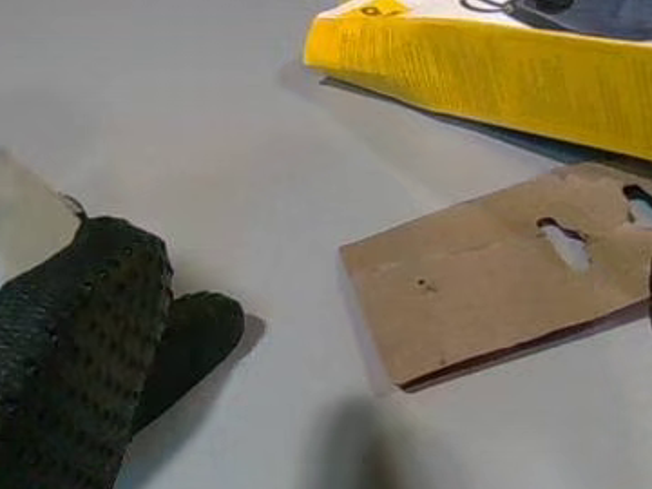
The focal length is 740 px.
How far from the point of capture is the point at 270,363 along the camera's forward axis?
0.162m

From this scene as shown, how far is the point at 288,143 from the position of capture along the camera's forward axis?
231 mm

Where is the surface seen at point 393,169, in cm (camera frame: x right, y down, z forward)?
(2.0, -2.2, 21.1)

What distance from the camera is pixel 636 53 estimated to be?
151 millimetres

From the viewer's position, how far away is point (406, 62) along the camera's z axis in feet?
0.715

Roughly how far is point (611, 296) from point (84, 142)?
0.180 m

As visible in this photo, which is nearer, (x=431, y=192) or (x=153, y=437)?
(x=153, y=437)

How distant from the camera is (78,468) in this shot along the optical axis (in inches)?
2.93

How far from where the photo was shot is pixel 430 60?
0.211 m

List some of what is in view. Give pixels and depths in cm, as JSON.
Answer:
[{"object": "brown card", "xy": [546, 267], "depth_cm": 16.6}]

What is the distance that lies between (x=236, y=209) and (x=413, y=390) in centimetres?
8.3

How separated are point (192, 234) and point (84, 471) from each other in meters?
0.131

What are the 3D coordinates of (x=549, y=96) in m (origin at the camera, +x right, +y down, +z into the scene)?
(0.057, -0.038, 0.182)

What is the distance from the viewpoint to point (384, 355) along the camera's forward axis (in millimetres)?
155

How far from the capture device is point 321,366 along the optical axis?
0.159m

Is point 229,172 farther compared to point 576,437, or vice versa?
point 229,172

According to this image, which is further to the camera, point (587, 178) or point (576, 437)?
point (587, 178)

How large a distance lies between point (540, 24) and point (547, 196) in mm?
74
